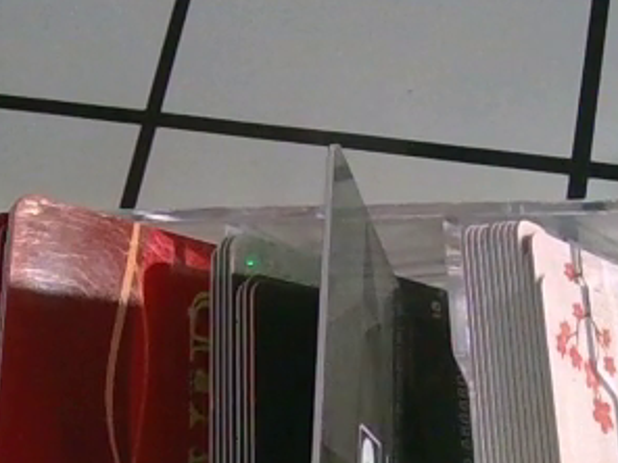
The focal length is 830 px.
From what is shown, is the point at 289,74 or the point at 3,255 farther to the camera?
the point at 289,74

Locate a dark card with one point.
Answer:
(343, 395)

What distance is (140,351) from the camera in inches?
4.63

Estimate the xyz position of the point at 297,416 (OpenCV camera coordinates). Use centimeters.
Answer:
(-0.2, 2.7, 11.8)

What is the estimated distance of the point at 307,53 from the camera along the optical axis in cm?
20.1

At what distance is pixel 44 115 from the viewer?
0.21 metres

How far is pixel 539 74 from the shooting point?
0.19m

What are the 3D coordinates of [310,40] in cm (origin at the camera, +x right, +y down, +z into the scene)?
(0.0, -4.5, 20.2)

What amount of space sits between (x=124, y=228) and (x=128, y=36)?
0.10 meters

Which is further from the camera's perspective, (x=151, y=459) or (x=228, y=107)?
(x=228, y=107)

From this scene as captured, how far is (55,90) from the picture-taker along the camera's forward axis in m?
0.21

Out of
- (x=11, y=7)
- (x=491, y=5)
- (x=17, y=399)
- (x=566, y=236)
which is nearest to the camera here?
(x=17, y=399)

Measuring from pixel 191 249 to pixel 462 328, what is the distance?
43 millimetres

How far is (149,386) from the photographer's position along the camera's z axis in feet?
0.38

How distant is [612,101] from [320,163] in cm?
6.7

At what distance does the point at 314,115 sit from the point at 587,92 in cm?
6.2

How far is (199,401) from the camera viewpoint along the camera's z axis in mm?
120

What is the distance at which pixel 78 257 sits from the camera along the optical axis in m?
0.12
